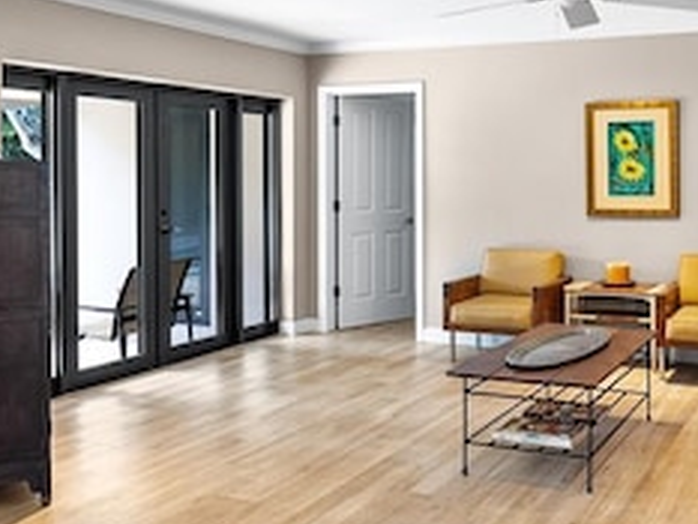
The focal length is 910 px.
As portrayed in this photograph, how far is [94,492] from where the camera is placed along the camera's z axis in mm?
4210

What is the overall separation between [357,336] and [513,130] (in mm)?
2152

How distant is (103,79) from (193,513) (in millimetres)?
3167

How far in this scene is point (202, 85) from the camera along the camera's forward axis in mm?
6648

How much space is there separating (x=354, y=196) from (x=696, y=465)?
431 cm

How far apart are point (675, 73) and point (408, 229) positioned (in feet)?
10.1

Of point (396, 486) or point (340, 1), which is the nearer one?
point (396, 486)

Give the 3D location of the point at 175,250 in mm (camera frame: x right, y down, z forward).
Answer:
(-1183, -107, 6704)

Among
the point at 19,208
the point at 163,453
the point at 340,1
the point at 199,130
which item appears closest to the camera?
the point at 19,208

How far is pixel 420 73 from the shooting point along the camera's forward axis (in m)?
7.14

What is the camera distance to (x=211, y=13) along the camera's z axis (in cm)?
625

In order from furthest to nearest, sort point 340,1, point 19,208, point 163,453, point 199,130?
point 199,130
point 340,1
point 163,453
point 19,208

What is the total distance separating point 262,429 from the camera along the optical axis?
199 inches

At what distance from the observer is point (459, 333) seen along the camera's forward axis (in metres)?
7.10

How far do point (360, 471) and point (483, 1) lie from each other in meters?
3.03

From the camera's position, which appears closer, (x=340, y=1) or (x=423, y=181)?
(x=340, y=1)

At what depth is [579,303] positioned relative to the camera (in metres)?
6.30

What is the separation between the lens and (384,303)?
27.1ft

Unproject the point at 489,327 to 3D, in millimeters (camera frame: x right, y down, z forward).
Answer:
(1011, 454, 6371)

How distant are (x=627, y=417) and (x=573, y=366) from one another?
999 millimetres

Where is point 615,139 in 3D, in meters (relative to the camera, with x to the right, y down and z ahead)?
(1.96, -0.90, 6.39)

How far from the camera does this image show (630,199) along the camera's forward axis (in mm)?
6376
